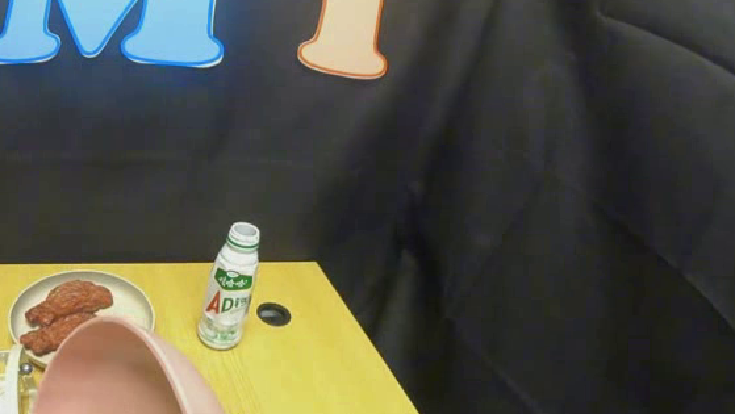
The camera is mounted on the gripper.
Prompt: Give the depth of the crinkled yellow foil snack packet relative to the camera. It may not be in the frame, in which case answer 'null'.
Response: null

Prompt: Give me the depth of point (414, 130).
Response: Around 846 mm.

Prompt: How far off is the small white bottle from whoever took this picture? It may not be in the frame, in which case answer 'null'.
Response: Around 485 mm.

